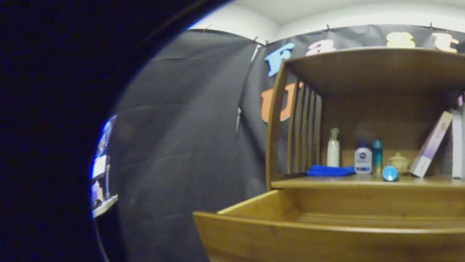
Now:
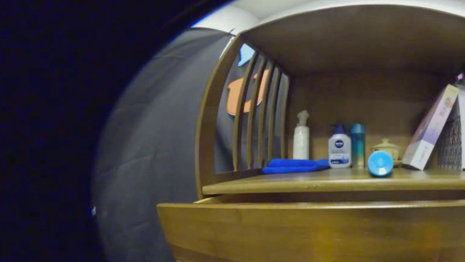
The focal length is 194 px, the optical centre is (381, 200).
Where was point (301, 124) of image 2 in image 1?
[333, 138]
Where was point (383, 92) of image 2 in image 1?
[397, 114]
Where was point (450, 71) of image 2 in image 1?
[451, 94]
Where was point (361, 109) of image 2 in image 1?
[379, 126]
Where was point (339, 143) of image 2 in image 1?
[363, 155]
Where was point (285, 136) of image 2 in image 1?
[321, 147]
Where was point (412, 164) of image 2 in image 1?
[415, 174]
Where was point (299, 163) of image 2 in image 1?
[333, 169]
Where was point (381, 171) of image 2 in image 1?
[391, 178]
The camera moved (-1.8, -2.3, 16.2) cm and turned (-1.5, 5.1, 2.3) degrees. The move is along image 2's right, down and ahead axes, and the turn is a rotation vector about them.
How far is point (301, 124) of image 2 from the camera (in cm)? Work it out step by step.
Same point in image 1: (333, 138)
Lens distortion: too large to triangulate
Estimated depth ≈ 47.8 cm
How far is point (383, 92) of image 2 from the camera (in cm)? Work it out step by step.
Same point in image 1: (397, 114)
Lens distortion: too large to triangulate
Estimated depth ≈ 49.0 cm
